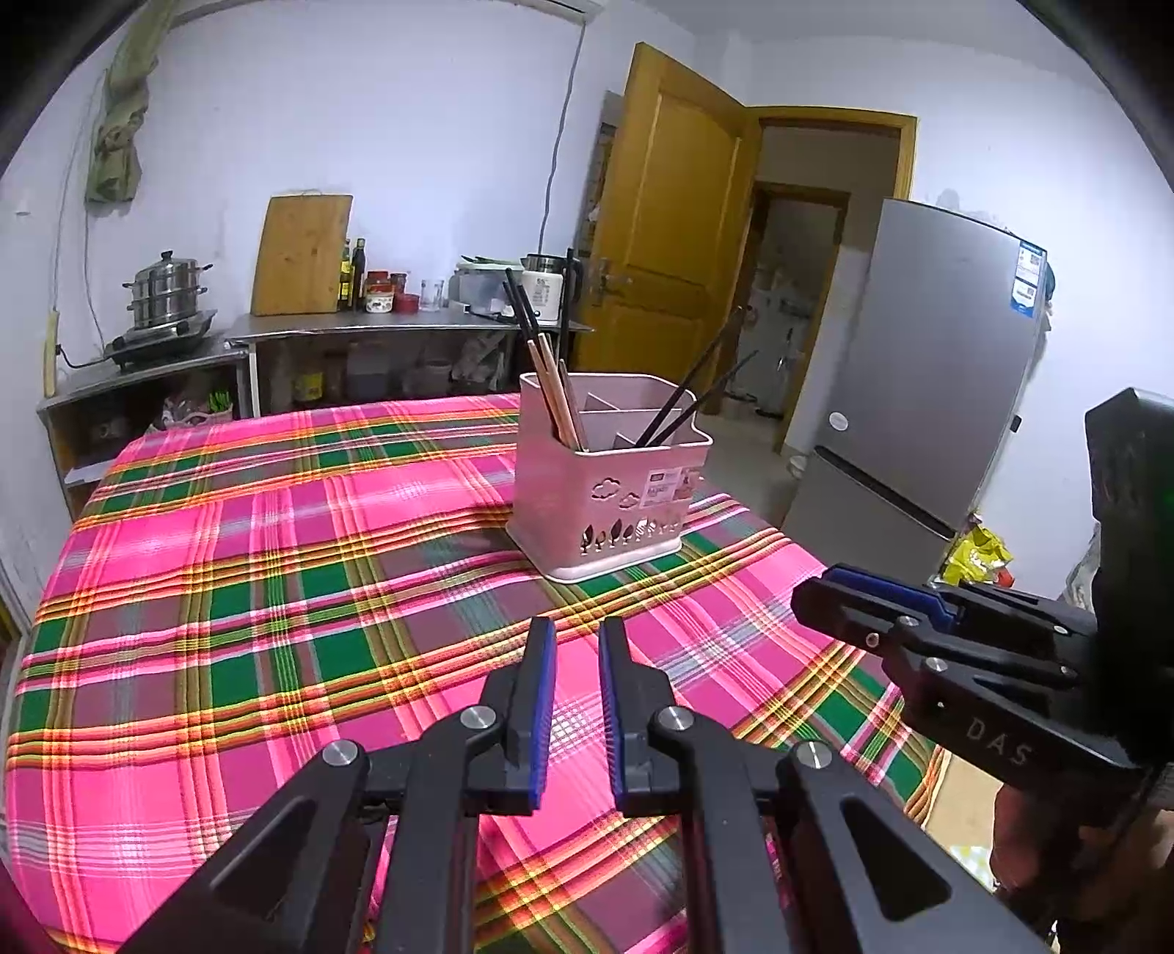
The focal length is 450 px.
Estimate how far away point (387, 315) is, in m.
1.260
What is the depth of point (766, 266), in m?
3.162
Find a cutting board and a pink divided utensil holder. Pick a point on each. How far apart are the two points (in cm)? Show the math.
Cutting board: at (303, 233), depth ~ 108.9 cm
Pink divided utensil holder: at (605, 508), depth ~ 33.9 cm
Gap in the image plane ~ 134.7 cm
Depth gap = 108.9 - 33.9 = 75.0 cm
Straight-line distance = sqrt(gap in the image plane**2 + depth gap**2) = sqrt(134.7**2 + 75.0**2) = 154.2 cm
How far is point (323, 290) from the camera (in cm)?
121.8
